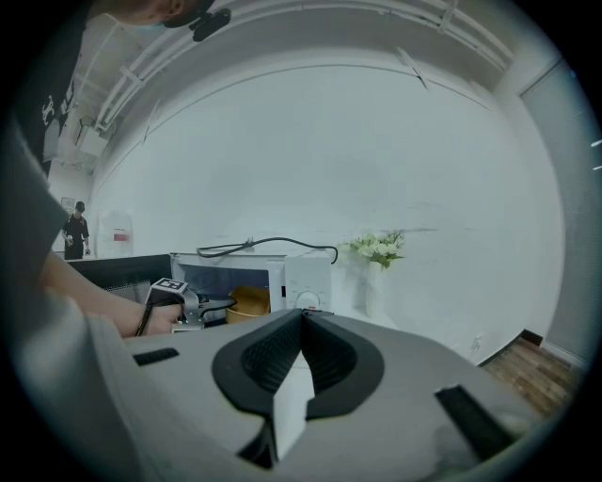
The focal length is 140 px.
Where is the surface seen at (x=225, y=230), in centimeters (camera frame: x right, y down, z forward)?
(-39.4, -3.6, 68.3)

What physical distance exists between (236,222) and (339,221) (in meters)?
0.494

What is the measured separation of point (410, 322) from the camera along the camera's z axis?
528 millimetres

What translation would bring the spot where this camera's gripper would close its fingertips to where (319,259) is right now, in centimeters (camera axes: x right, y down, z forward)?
(3.9, -1.2, 15.0)

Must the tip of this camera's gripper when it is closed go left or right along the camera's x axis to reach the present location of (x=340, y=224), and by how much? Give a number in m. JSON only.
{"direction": "right", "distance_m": 0.173}

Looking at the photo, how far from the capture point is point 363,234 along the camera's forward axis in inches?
20.87

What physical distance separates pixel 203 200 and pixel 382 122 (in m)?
1.086

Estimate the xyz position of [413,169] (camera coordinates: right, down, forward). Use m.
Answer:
(0.549, -0.331, 0.554)

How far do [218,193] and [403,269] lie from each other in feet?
3.294

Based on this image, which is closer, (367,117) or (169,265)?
(169,265)

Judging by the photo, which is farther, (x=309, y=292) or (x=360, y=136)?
(x=360, y=136)

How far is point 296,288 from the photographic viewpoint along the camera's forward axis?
26.0 cm

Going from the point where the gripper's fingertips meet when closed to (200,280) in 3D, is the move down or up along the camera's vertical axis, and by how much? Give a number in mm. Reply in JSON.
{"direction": "down", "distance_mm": 110}

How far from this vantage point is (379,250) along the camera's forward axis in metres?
0.463

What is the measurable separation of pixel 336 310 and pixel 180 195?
1148 millimetres

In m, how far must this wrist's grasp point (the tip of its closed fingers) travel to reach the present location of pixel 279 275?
0.198

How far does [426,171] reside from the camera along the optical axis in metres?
0.541

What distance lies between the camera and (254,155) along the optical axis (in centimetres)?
67.3

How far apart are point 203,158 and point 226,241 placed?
22.63 inches

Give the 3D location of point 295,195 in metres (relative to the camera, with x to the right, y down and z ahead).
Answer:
(-0.026, -0.191, 0.634)

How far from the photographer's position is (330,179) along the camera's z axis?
61.3cm

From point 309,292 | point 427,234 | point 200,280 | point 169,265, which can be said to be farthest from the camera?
point 427,234

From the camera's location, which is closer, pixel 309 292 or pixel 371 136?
pixel 309 292

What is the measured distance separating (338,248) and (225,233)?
0.560 m

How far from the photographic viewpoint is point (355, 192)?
1.956ft

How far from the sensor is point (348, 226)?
1.957 ft

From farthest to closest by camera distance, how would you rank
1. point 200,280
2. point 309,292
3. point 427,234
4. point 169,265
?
point 427,234, point 200,280, point 169,265, point 309,292
